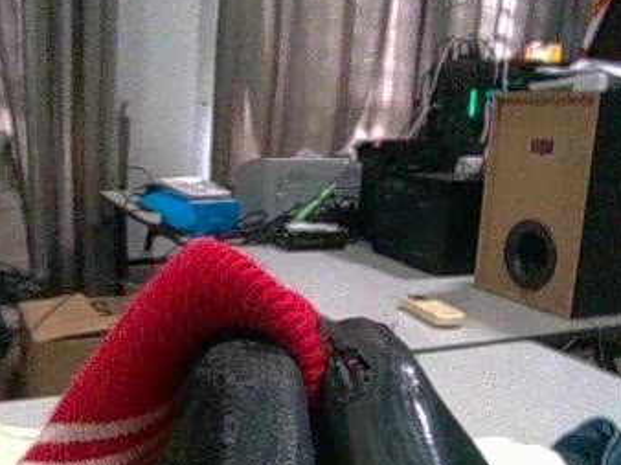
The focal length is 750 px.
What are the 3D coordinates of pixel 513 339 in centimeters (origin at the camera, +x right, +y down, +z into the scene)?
(28.1, 15.1, 106.4)

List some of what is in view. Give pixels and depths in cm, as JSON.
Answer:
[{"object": "black-and-wood loudspeaker", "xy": [581, 201], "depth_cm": 110.3}]

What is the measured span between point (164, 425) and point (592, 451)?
613 millimetres

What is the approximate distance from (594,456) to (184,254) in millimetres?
615

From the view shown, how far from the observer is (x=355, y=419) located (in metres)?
0.074

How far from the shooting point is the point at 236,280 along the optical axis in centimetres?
8.4

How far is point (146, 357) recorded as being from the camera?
8.7cm

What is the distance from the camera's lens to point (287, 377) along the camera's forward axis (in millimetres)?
77

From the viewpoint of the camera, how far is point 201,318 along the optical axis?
84mm

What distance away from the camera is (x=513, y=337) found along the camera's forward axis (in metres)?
1.069

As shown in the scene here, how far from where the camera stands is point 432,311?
3.646ft

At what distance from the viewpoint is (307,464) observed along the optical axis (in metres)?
0.066

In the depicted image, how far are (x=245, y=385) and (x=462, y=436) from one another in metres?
0.022

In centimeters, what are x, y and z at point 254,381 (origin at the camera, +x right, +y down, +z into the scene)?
(-0.6, 1.5, 7.4)

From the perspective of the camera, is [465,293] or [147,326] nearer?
[147,326]

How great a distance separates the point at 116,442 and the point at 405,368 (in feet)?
0.119
